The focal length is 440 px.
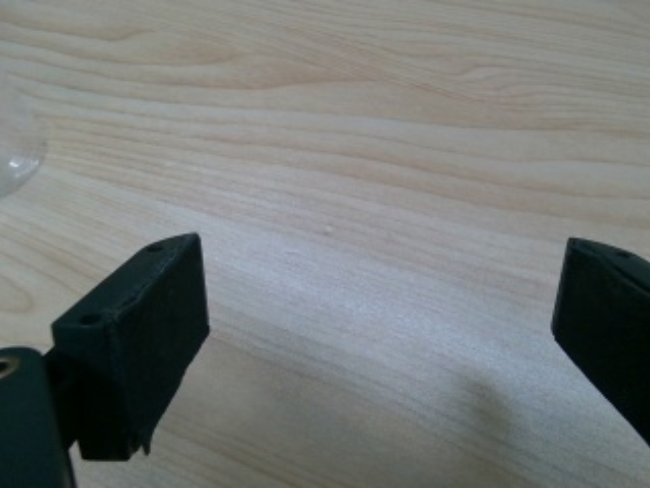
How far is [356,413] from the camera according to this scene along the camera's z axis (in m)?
0.115

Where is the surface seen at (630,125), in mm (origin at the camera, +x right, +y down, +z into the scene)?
(121, -47, 168)

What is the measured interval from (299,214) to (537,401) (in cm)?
9.0

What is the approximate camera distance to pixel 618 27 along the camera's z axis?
20.3 centimetres

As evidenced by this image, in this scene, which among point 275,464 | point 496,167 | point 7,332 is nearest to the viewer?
point 275,464

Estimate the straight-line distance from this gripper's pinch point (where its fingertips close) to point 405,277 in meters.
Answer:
0.026

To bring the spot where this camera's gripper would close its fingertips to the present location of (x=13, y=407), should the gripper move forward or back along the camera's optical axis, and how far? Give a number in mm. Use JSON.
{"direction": "back", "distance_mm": 57}

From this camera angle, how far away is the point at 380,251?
14.1 cm

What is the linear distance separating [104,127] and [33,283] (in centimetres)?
6.8

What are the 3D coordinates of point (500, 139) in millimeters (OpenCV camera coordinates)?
(67, -40, 165)

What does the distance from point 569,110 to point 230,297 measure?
15.0 centimetres

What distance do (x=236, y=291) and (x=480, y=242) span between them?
3.09 inches

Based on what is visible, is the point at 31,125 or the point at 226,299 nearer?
the point at 226,299

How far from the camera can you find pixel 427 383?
118 millimetres

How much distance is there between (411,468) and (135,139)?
14.8cm

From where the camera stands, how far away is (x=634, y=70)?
187mm

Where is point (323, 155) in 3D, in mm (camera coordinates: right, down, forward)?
(0, -33, 163)

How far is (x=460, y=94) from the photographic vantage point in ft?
0.589

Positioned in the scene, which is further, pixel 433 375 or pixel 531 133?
pixel 531 133

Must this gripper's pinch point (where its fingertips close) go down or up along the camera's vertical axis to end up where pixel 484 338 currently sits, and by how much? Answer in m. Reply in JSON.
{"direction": "down", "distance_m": 0.021}

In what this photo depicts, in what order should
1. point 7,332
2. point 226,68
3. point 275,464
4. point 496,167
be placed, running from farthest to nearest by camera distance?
point 226,68
point 496,167
point 7,332
point 275,464

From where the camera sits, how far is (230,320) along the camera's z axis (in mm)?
130

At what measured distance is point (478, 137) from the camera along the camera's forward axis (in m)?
0.166

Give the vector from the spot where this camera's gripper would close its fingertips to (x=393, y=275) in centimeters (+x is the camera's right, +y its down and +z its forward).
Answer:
(0.8, 0.3, 2.4)

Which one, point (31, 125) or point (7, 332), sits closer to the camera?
point (7, 332)

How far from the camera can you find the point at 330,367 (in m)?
0.121

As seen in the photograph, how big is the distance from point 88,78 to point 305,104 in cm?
9.5
